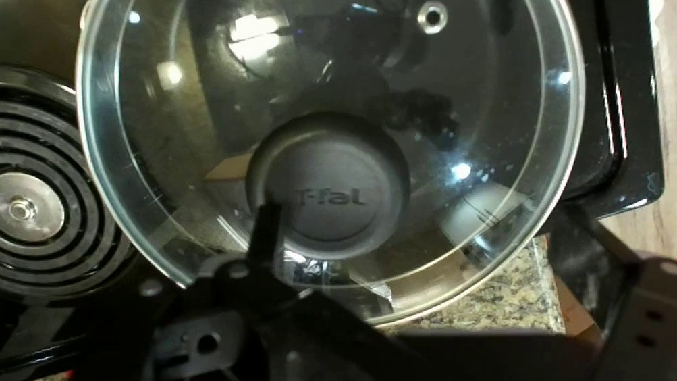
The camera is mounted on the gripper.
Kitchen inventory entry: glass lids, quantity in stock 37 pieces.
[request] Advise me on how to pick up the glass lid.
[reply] Grip the central knob and lift straight up.
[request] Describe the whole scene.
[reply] A large round glass lid with a dark T-fal knob is seen from above, over a black stove. A coil burner is on the left, and a speckled countertop shows at the bottom. Dark gripper parts cover much of the lower edge, and bright lights reflect in the glass.
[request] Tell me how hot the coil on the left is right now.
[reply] Can't tell its temperature from a photo.
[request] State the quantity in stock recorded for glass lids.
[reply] 37 pieces
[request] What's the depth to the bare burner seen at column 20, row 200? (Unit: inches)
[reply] 12.8in.
